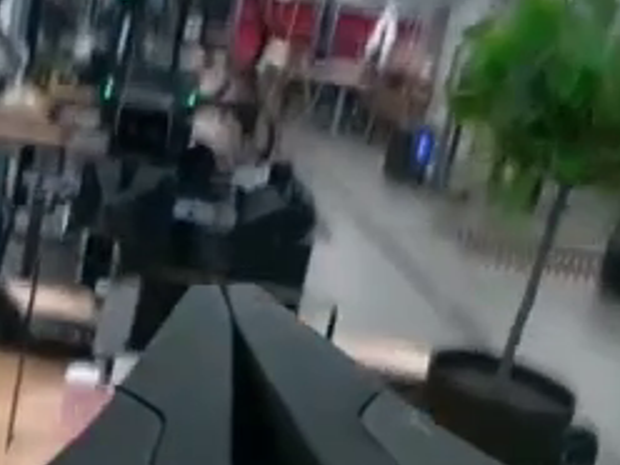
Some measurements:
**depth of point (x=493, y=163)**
602 millimetres

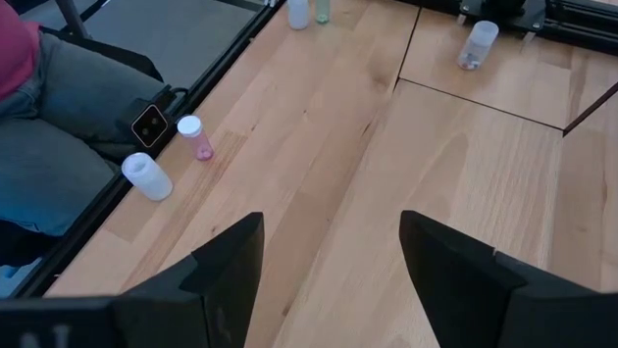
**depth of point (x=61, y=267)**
348 millimetres

